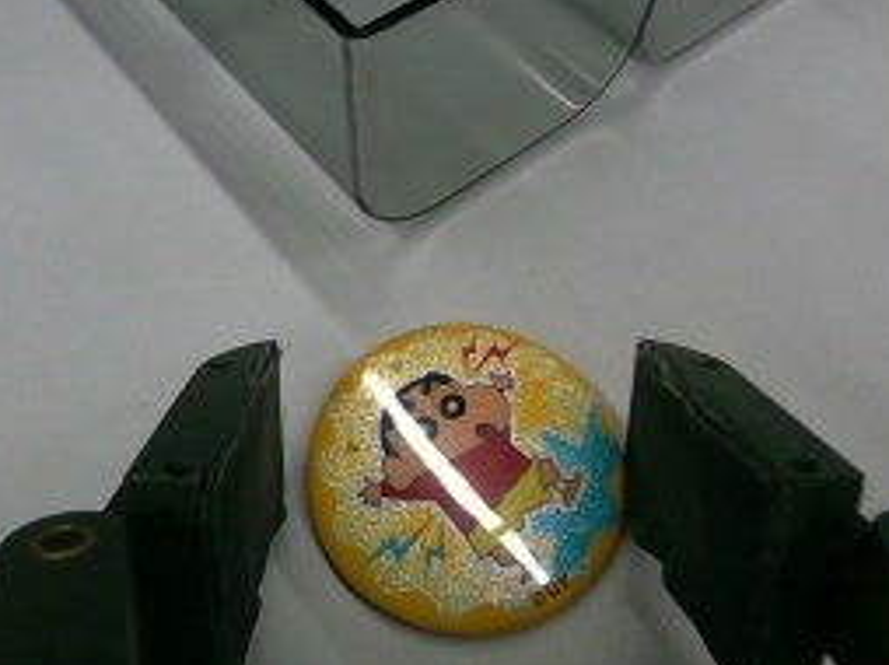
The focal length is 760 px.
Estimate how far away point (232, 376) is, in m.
0.081
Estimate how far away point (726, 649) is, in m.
0.072
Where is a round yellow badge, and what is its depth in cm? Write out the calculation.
Pixel: (467, 463)
Edges: (309, 481), (621, 481)
Apparent size = 621 - 309 = 312 px
True size ≈ 4.2 cm
Depth = focal length × true size / apparent size = 760 × 4.2 / 312 = 10.2 cm
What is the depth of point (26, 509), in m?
0.107
